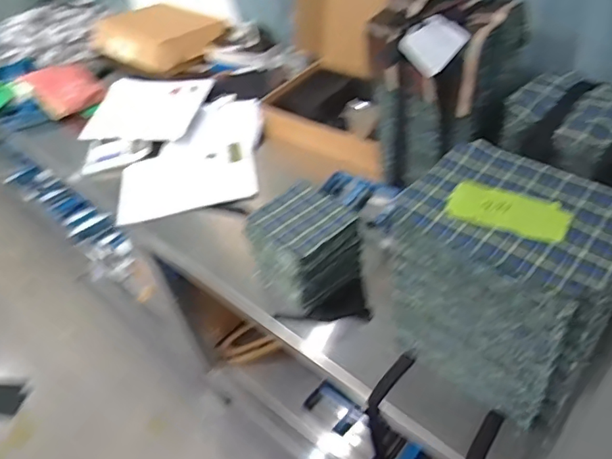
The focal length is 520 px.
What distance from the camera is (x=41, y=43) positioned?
6.473 ft

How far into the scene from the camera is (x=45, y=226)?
2.297 metres

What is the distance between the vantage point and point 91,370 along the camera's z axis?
176.6 cm

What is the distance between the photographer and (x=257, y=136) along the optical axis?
128.4 cm

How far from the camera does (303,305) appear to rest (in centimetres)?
87.0

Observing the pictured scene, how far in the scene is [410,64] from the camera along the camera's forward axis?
821 mm

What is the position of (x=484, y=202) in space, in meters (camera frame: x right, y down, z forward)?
(0.219, -0.033, 0.620)

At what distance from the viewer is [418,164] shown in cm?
96.5

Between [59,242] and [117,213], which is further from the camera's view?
[59,242]

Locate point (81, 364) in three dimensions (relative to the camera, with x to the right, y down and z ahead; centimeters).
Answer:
(-75.8, 45.7, 179.2)

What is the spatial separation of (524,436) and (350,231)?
0.393m

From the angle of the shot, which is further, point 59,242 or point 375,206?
point 59,242

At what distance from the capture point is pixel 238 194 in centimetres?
116.2

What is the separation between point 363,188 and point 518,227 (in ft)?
1.706

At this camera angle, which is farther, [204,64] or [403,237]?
[204,64]

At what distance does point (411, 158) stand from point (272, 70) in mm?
646

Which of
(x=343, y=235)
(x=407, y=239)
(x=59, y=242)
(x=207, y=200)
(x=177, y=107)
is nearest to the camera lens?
(x=407, y=239)

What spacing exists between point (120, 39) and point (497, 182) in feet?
4.990

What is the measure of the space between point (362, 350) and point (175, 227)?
1.749 ft

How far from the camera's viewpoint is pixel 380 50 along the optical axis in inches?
33.77

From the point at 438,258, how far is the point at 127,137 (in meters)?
0.995

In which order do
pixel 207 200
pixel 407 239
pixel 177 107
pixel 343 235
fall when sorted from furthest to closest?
pixel 177 107 → pixel 207 200 → pixel 343 235 → pixel 407 239

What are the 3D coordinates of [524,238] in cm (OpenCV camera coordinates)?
(24.9, 1.0, 57.4)
